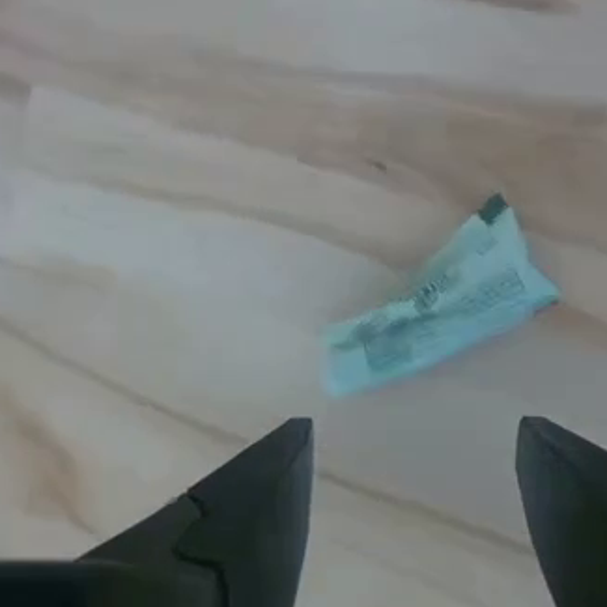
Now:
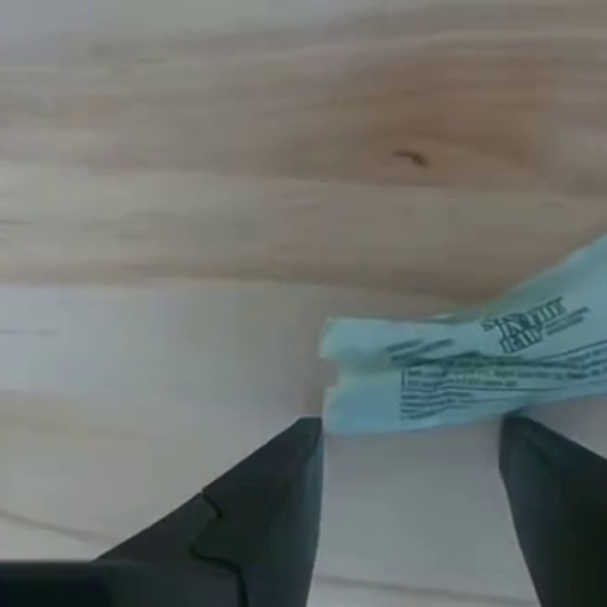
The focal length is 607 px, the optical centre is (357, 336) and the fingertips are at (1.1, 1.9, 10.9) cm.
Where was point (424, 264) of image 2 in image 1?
[373, 230]
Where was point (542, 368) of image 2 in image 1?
[448, 318]
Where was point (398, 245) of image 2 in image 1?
[359, 216]
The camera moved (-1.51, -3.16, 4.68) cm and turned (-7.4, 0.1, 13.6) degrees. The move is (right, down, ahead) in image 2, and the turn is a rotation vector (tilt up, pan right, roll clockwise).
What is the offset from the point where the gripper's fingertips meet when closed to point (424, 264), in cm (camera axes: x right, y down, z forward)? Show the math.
Match in image 1: (373, 230)
Lens distortion: small
Corrected for the turn = (373, 230) rotated by (7.4, -0.1, -13.6) degrees = (337, 147)
Shift in y = 147 - 264 = -117 px
Pixels from centre = 147 - 336 = -189 px
Depth = (focal length × move down - pixels from centre × move ahead) / shift = (607 × (-3.16) - (-189) × 4.68) / (-117) = (-1918.12 - (-884.52)) / (-117) = -1033.6 / (-117) = 8.8 cm
Right of the camera = (x - centre x) × depth / focal length = (424 - 357) × 8.8 / 607 = 1.0 cm
Down from the camera = (y - centre y) × depth / focal length = (264 - 336) × 8.8 / 607 = -1.0 cm
From the fingertips = (right, down, depth) - fingertips = (1.0, -1.0, 8.8) - (1.1, 1.9, 10.9) = (-0.1, -2.9, -2.1) cm
Between the fingers? no
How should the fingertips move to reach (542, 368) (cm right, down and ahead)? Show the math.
Match in image 1: (448, 318)
Lens distortion: small
Corrected for the turn = (448, 318) rotated by (7.4, -0.1, -13.6) degrees = (432, 218)
Shift in y = 218 - 368 = -150 px
Pixels from centre = 218 - 336 = -118 px
Depth = (focal length × move down - pixels from centre × move ahead) / shift = (607 × (-3.16) - (-118) × 4.68) / (-150) = (-1918.12 - (-552.24)) / (-150) = -1365.88 / (-150) = 9.1 cm
Right of the camera = (x - centre x) × depth / focal length = (542 - 357) × 9.1 / 607 = 2.8 cm
Down from the camera = (y - centre y) × depth / focal length = (368 - 336) × 9.1 / 607 = 0.5 cm
From the fingertips = (right, down, depth) - fingertips = (2.8, 0.5, 9.1) - (1.1, 1.9, 10.9) = (1.7, -1.4, -1.8) cm
Between the fingers? no
